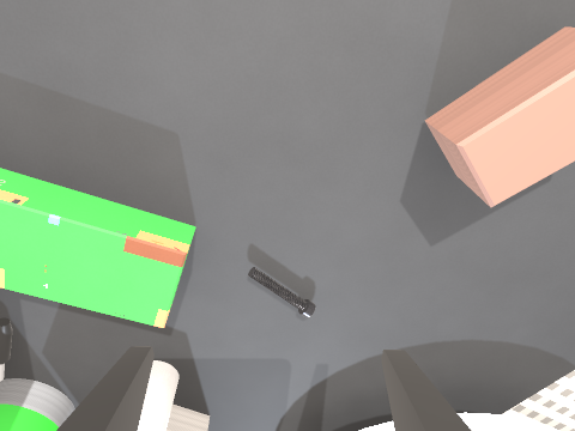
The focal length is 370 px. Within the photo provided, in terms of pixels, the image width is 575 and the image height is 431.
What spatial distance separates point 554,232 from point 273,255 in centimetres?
12.0

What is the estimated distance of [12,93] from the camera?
0.412 ft

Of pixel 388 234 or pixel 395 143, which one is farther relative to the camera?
pixel 388 234

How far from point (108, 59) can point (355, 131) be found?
0.088m

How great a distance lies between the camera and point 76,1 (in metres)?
0.113

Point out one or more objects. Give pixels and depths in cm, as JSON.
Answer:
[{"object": "block", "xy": [544, 111], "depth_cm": 10.7}, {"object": "plug", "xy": [1, 346], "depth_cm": 17.6}, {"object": "box", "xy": [40, 238], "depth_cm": 13.1}, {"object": "bolt", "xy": [284, 292], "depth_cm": 16.7}, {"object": "cap", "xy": [158, 396], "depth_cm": 17.9}]

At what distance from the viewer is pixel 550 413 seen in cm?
22.8

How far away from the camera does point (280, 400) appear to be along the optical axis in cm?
21.5

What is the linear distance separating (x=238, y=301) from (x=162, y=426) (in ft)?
0.226

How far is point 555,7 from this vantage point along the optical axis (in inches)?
4.72

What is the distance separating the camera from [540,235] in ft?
0.534

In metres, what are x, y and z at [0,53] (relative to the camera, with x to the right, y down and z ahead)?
(-0.095, -0.054, 0.119)

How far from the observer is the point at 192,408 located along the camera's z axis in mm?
217

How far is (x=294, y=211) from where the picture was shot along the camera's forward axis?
0.153m

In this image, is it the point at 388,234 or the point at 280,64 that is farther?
the point at 388,234

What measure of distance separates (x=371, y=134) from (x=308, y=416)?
173 millimetres

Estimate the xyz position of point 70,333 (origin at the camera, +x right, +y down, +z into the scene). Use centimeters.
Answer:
(-11.0, 6.0, 18.4)
